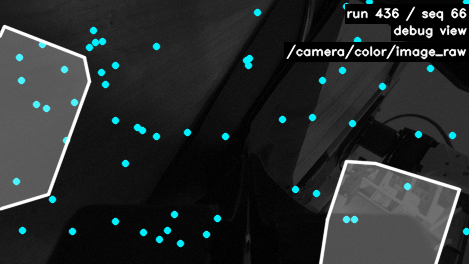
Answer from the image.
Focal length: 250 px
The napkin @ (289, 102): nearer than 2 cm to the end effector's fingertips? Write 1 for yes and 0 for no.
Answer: 0
